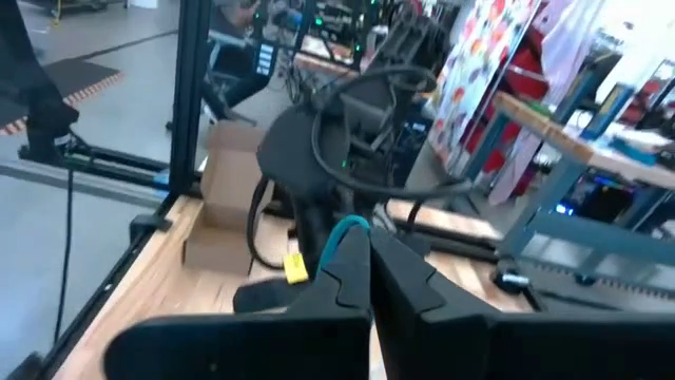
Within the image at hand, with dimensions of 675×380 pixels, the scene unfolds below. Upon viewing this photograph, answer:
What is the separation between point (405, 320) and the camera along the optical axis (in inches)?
2.61

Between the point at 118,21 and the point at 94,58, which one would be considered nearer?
the point at 94,58

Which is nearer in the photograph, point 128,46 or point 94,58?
point 94,58

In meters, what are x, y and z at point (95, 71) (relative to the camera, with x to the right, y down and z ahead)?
(-1.960, -0.954, 2.753)

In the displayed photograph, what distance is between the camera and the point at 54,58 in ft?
8.57

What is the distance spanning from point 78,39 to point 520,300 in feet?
12.92

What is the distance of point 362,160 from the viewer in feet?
0.99

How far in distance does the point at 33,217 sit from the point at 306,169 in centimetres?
173.3

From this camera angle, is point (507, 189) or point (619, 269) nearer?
point (619, 269)

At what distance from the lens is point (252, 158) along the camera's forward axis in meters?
0.61

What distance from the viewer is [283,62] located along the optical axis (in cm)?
210.4

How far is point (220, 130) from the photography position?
1.898 feet

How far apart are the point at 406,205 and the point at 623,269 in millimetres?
1641

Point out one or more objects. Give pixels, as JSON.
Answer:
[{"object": "teal band", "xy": [340, 234]}]

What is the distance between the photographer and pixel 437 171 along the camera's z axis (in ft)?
10.52

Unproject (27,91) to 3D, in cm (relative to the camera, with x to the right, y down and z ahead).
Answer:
(-50.4, -15.9, 55.4)

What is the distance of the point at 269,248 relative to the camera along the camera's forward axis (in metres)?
0.61

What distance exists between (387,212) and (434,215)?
160mm
